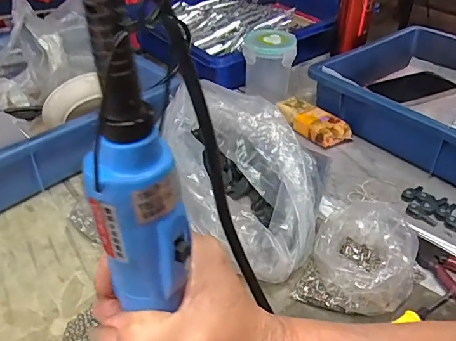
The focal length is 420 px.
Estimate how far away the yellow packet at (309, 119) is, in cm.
60.6
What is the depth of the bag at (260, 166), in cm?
43.8
